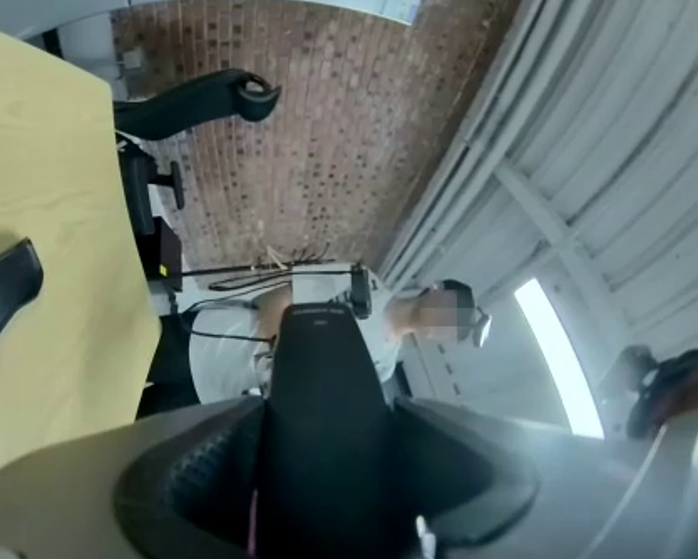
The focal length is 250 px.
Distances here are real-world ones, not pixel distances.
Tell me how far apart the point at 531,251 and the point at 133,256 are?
217.8cm

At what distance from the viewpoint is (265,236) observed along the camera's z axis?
2128 millimetres

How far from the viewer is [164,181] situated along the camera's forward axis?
3.275ft

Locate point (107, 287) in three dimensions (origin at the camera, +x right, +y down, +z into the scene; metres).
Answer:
(-0.431, 0.014, 0.341)

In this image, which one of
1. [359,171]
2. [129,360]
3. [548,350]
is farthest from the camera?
[359,171]

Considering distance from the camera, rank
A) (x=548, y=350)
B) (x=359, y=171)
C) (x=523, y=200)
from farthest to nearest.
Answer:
(x=359, y=171) → (x=523, y=200) → (x=548, y=350)

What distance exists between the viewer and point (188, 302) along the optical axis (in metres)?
2.51

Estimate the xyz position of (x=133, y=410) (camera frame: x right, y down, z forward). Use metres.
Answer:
(-0.397, 0.249, 0.344)

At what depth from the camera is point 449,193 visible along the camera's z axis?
1869mm

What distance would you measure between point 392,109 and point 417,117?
0.21 m

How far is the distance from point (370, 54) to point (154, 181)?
4.257ft

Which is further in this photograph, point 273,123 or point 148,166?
point 273,123

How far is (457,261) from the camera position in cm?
238.7

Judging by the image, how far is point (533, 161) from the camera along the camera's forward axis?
1511 millimetres

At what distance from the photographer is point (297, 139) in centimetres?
143.9

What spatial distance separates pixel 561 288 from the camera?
1442 mm

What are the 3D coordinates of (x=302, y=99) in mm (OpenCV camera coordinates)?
(-247, -1014, 1226)

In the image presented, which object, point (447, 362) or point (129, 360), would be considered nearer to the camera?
point (129, 360)

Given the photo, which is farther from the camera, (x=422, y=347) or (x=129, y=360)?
(x=422, y=347)

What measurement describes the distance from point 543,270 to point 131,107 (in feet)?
7.66

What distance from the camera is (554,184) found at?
1.41 meters

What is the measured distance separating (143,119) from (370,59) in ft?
3.83

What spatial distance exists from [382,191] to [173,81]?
1652 millimetres
